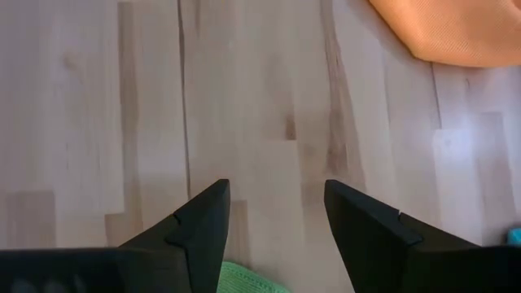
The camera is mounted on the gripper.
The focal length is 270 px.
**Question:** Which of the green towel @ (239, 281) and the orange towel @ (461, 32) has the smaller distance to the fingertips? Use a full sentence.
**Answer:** The jaws are nearer to one of the green towel @ (239, 281) and the orange towel @ (461, 32), namely the green towel.

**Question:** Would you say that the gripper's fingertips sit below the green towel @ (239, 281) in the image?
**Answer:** No.

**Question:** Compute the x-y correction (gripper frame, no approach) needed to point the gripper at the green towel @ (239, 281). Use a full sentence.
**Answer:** To center the green towel @ (239, 281) on the tool axis, the gripper moves 0.025 m to the left and 0.099 m down.

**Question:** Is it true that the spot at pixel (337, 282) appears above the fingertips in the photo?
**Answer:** No.

